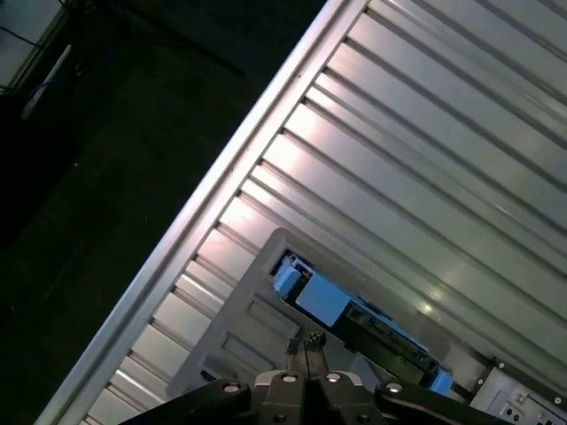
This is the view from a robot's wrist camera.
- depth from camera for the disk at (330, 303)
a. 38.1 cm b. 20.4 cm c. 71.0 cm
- b
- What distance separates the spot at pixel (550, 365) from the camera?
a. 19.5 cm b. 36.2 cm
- b
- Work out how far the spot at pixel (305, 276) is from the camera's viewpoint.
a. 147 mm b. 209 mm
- b
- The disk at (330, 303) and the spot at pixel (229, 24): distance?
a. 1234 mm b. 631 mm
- a
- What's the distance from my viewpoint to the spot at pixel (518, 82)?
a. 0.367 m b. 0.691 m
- a
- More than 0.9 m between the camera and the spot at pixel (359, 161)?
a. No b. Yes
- a
